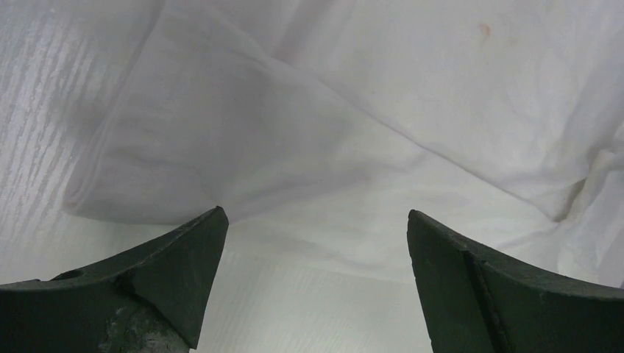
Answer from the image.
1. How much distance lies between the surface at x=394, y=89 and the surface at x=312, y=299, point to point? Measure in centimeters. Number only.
14.8
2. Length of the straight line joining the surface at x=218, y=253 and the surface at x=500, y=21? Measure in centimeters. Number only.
23.4
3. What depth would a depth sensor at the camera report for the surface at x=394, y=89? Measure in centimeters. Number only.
19.3
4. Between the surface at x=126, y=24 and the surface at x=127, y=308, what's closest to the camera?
surface at x=127, y=308
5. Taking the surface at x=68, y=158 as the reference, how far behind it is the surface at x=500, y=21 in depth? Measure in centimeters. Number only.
9.0
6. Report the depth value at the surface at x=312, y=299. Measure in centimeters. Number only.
21.8
